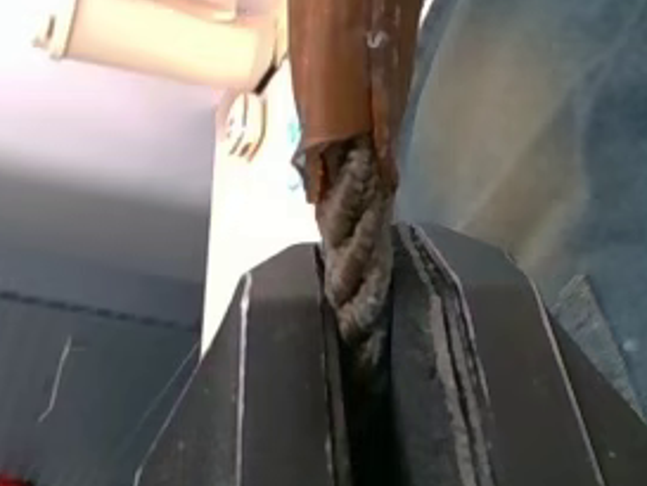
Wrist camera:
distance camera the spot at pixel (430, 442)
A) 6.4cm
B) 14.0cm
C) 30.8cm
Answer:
A
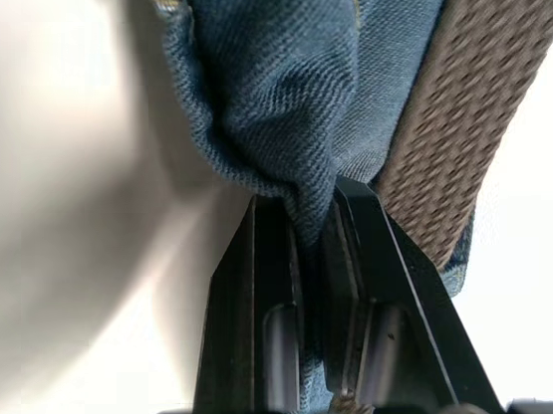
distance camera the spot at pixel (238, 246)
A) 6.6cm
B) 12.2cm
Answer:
A
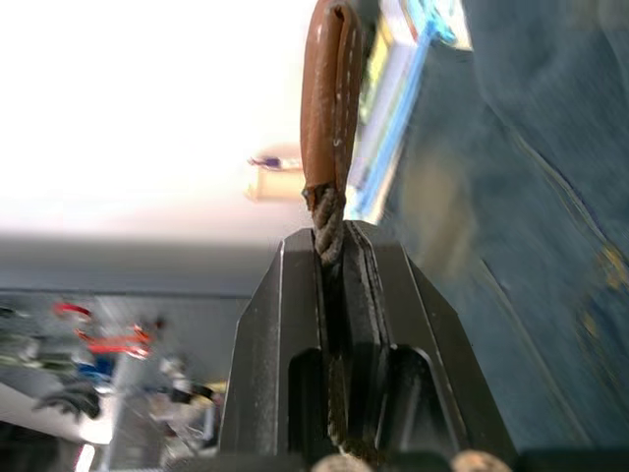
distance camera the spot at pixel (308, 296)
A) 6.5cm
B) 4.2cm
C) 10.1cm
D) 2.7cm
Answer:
A
